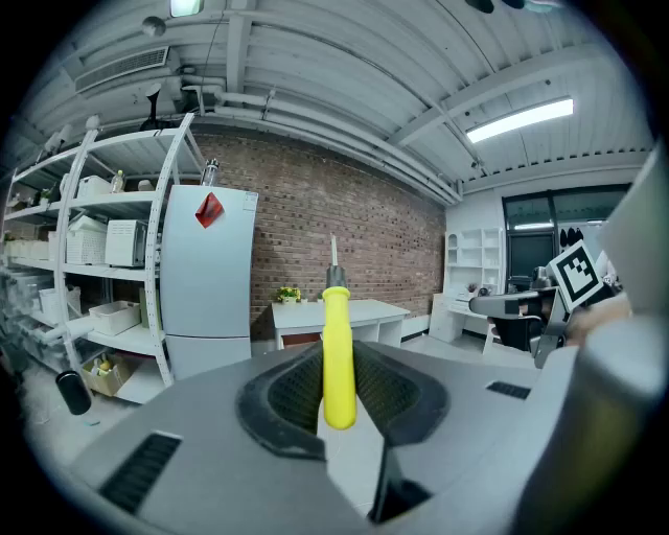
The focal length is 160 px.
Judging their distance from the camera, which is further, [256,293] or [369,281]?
[369,281]

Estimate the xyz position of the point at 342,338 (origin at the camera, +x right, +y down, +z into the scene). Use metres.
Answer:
(0.005, 0.050, 0.104)

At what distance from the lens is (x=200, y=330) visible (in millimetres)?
668

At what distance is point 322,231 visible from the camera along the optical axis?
161.5 cm

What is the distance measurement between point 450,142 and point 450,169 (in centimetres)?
68.4

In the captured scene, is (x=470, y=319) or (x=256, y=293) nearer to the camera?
(x=256, y=293)

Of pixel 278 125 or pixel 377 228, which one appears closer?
pixel 278 125

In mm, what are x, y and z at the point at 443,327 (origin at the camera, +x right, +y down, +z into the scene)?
(1745, 994, 2136)

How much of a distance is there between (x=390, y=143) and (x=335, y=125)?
0.85 m

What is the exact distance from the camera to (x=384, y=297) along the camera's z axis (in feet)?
6.58

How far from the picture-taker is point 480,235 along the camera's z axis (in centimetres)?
206.8

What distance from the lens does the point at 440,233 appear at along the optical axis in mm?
2642

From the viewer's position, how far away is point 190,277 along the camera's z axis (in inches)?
25.68

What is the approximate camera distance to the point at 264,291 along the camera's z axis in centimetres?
138.0

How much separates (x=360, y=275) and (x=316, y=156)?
1466 mm

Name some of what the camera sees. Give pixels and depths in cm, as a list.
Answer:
- yellow handle (338, 355): 9.8 cm
- desk (374, 312): 132.2 cm

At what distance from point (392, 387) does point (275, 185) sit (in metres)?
1.69

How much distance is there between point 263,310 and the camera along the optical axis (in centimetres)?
137.6
